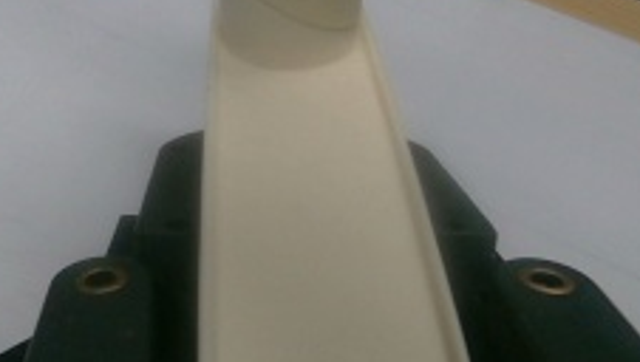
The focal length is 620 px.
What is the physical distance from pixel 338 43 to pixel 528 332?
5.7 cm

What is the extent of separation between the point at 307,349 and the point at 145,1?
0.206 meters

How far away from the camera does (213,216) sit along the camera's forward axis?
80 millimetres

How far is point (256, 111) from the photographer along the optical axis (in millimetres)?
93

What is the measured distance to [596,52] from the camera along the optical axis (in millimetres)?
294

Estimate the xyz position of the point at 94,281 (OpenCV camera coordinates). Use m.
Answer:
(-0.027, 0.012, 0.072)

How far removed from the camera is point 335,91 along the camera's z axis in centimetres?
9.7

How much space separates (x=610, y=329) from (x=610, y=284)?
0.142 metres

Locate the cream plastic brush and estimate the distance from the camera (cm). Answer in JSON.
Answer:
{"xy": [321, 253], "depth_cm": 7.8}

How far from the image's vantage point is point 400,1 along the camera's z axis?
28.5 centimetres

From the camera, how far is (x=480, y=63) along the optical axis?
26.5cm

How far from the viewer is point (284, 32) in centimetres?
10.2

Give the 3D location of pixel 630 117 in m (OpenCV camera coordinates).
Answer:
(0.123, -0.026, 0.264)

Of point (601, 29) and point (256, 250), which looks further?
point (601, 29)

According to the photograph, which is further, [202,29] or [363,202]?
[202,29]

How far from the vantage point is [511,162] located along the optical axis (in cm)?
22.6

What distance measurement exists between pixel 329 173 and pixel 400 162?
0.010 metres
